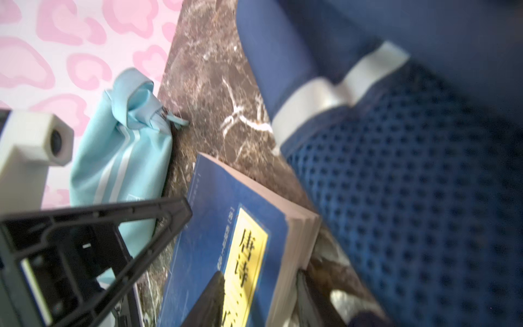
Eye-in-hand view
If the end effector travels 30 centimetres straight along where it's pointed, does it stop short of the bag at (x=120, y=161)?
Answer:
No.
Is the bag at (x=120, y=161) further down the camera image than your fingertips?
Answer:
No.
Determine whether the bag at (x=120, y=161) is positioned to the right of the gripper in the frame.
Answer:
No.
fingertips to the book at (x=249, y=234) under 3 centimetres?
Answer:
Yes.
